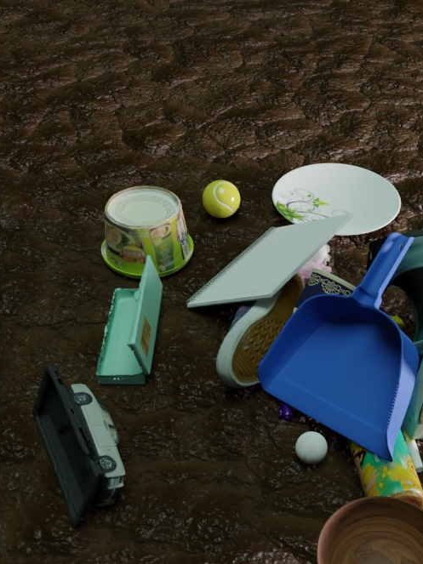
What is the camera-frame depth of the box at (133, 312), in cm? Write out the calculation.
Opposite edges: (147, 255), (127, 384)
True size parallel to the image plane: about 18.3 cm
Apparent size = sqrt((147 - 127)^2 + (384 - 255)^2) = 131 px
Focal length: about 780 px
Distance from the camera = focal length * true size / apparent size = 780 * 18.3 / 131 = 109.0 cm
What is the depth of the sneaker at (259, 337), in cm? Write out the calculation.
Opposite edges: (296, 274), (240, 387)
True size parallel to the image plane: about 18.2 cm
Apparent size = sqrt((296 - 240)^2 + (387 - 274)^2) = 126 px
Distance from the camera = focal length * true size / apparent size = 780 * 18.2 / 126 = 112.7 cm
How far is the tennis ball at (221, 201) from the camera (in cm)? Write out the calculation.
Opposite edges: (221, 179), (221, 218)
True size parallel to the image plane: about 6.8 cm
Apparent size = 218 - 179 = 39 px
Distance from the camera = focal length * true size / apparent size = 780 * 6.8 / 39 = 136.0 cm
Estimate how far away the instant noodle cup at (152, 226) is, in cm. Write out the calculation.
Opposite edges: (101, 245), (193, 244)
True size parallel to the image plane: about 14.7 cm
Apparent size = sqrt((193 - 101)^2 + (245 - 244)^2) = 92 px
Distance from the camera = focal length * true size / apparent size = 780 * 14.7 / 92 = 124.6 cm
